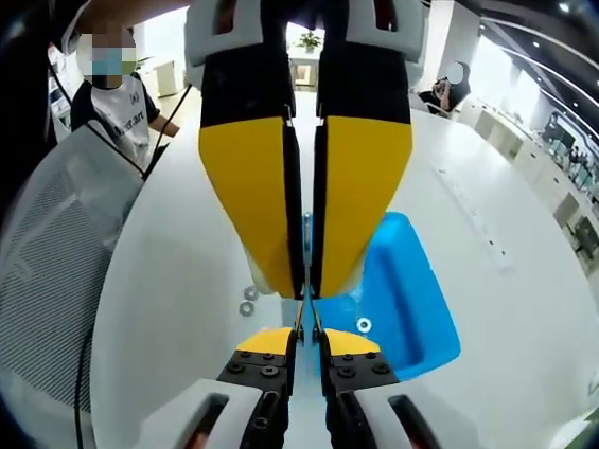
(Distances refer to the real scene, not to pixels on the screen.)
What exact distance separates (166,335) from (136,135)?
2.611ft

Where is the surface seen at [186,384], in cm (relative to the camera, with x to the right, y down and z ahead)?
(-10.5, 14.3, 14.4)

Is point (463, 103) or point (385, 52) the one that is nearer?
point (385, 52)

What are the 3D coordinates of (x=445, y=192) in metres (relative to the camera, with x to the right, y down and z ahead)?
(0.283, -0.065, 0.366)

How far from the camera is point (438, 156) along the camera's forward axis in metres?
0.469

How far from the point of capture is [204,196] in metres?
0.306

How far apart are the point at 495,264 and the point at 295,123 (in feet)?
1.663

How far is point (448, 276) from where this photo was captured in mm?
241

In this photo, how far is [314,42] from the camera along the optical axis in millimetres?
2187

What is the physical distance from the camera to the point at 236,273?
0.753ft

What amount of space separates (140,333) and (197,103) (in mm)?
3217

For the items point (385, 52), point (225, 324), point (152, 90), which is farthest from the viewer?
point (152, 90)

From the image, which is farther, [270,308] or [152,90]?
[152,90]

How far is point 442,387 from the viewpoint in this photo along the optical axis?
5.81 inches

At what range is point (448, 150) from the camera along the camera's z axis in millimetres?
510

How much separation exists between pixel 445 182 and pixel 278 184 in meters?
0.464

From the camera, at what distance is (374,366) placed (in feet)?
0.221
